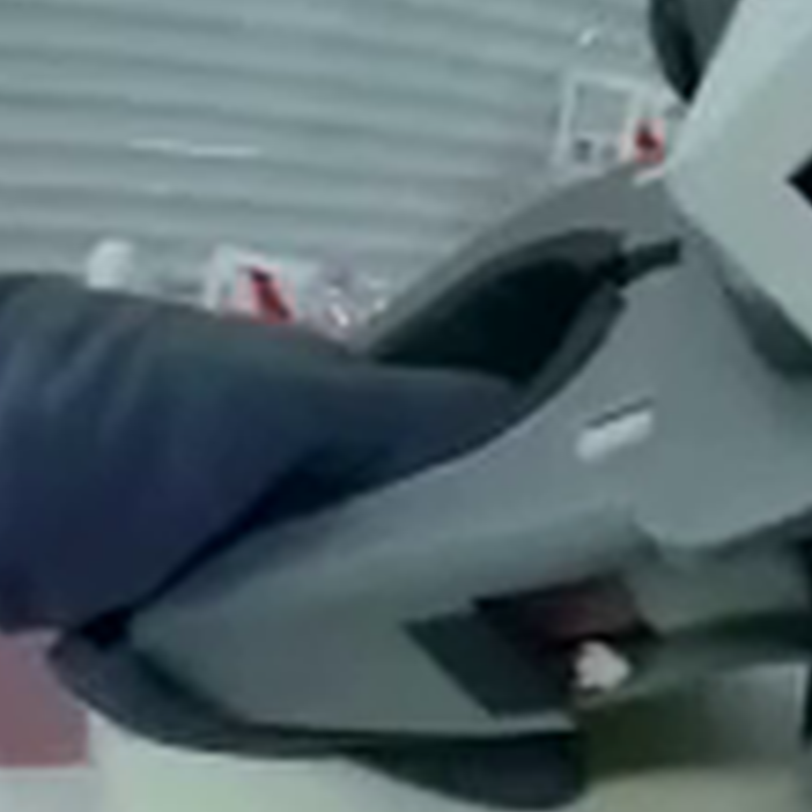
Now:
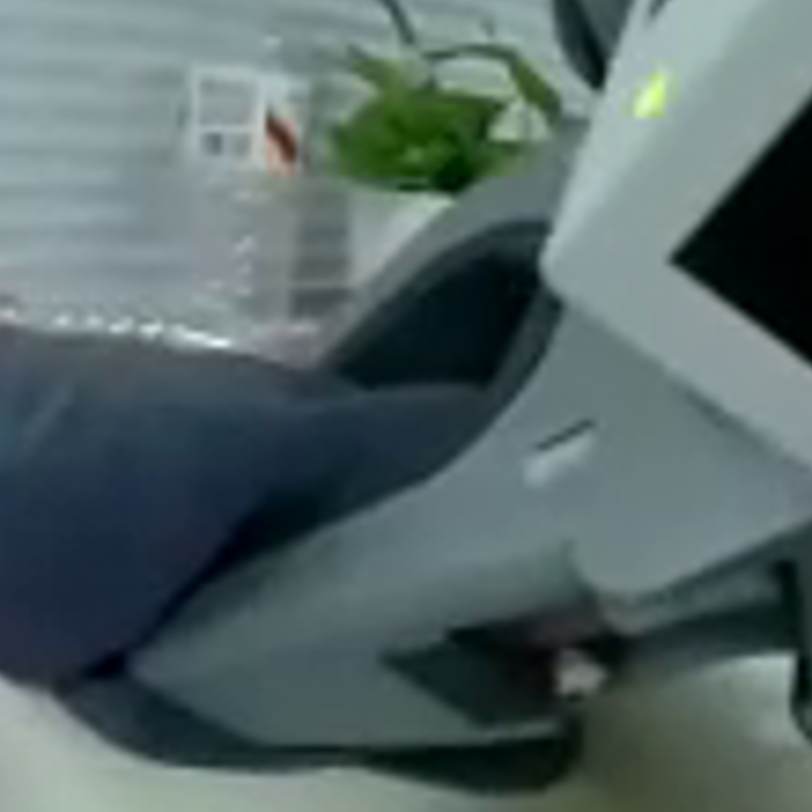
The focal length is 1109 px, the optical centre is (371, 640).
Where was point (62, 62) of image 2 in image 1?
[457, 56]
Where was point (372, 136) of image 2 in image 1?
hidden
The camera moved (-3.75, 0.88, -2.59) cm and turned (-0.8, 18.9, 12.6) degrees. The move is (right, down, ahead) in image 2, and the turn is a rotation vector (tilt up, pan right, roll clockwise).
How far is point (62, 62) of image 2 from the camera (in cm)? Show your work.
Same point in image 1: (457, 56)
Lens distortion: too large to triangulate
Estimated depth: about 55.3 cm
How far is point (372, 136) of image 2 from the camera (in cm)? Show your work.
Same point in image 1: hidden, so can't triangulate
Estimated depth: about 64.0 cm
